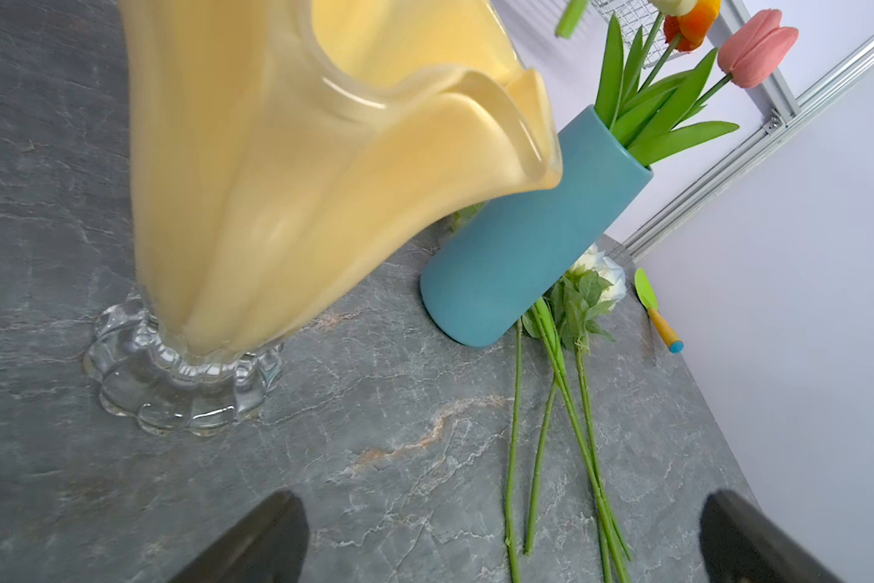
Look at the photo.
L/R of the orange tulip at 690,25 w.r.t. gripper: right
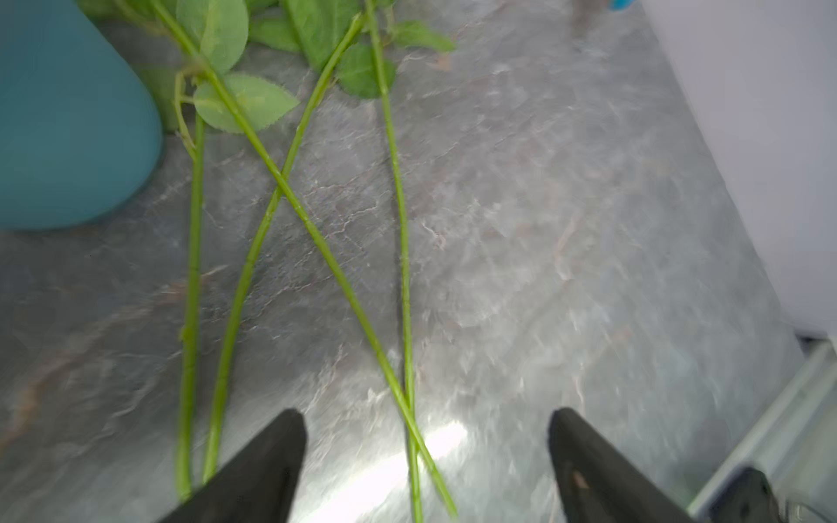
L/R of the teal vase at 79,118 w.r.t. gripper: left
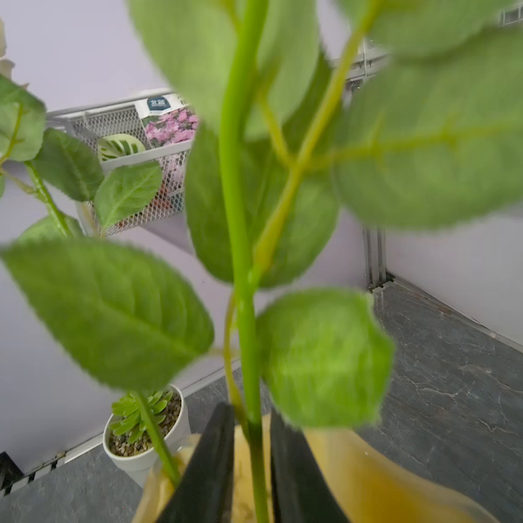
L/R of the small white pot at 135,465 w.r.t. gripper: left
